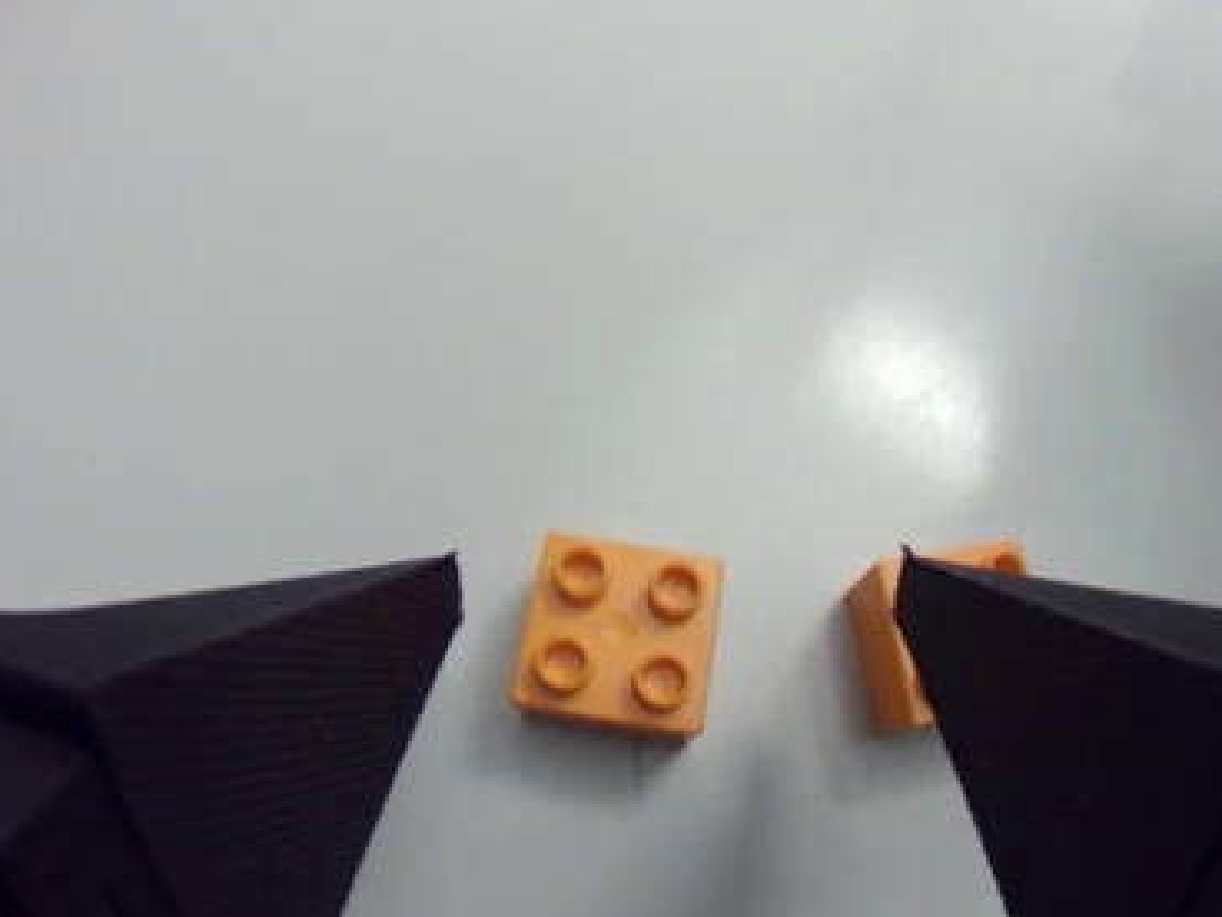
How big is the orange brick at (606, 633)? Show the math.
Real size: about 3.1 cm
Edges: (525, 620), (712, 651)
Size in pixels = sqrt((712 - 525)^2 + (651 - 620)^2) = 190 px
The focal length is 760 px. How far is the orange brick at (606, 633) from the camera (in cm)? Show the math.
Depth = focal length * real size / size in pixels = 760 * 3.1 / 190 = 12.4 cm
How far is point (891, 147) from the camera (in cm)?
22.2
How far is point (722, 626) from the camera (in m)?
0.139
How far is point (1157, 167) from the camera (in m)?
0.240
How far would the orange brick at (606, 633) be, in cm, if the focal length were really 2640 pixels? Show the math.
Depth = focal length * real size / size in pixels = 2640 * 3.1 / 190 = 43.1 cm
